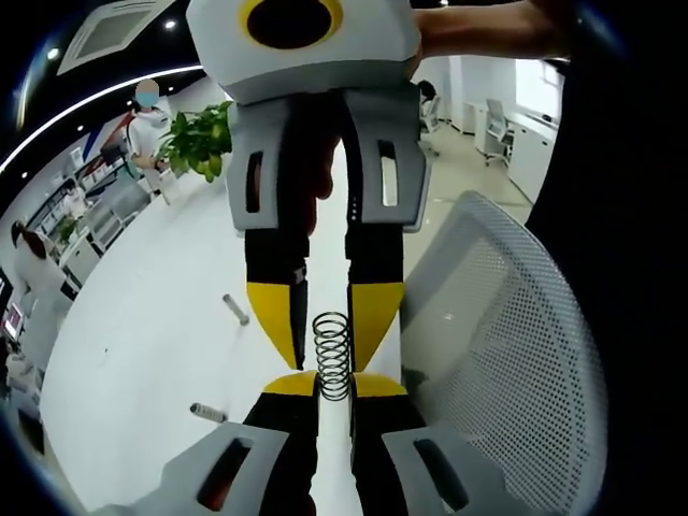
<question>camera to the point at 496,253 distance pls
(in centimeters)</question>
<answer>17.5cm.</answer>
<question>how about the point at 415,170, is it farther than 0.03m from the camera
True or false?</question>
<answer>True.</answer>
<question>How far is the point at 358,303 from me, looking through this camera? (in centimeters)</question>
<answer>8.8cm.</answer>
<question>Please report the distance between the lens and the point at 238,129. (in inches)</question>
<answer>3.2in.</answer>
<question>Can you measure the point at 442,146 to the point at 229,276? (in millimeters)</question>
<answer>3636mm.</answer>
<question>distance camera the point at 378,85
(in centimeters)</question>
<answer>6.8cm.</answer>
